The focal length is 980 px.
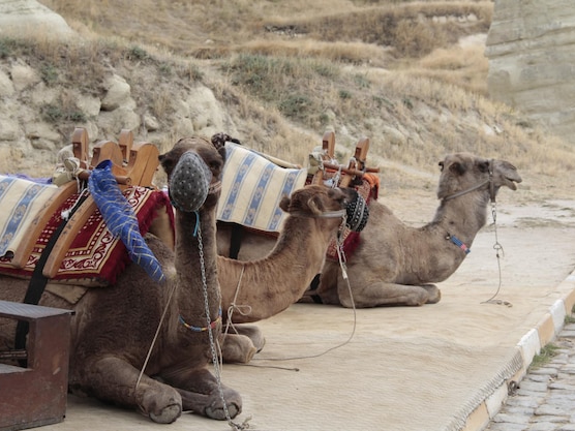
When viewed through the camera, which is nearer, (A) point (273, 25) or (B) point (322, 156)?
(B) point (322, 156)

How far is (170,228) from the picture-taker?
18.8ft

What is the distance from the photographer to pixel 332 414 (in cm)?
527

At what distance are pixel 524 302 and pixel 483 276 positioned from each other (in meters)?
1.99

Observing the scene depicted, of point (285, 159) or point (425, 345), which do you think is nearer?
point (425, 345)

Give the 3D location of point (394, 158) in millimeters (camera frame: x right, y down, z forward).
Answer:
(2873, -1526, 26359)

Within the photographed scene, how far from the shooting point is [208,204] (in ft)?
14.8

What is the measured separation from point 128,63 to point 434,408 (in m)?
18.7

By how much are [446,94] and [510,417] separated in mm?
27015

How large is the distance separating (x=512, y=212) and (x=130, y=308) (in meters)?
14.0

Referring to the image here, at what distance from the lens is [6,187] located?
5844mm

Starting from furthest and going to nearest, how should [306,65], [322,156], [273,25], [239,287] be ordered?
[273,25], [306,65], [322,156], [239,287]

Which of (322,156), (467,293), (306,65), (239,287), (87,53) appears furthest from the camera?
(306,65)

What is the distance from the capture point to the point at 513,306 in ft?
30.3

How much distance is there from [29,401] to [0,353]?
57cm

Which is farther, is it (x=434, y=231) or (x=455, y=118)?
(x=455, y=118)

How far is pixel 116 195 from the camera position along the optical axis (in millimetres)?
5453

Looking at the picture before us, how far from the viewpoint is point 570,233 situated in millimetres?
15372

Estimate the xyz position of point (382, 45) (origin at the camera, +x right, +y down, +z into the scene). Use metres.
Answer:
(4.94, -8.86, 51.32)

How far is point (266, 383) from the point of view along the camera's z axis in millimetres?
5892

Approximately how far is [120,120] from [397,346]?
15.2m

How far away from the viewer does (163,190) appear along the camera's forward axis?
237 inches

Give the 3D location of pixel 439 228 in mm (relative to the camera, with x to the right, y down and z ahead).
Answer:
(1464, 130, 9484)
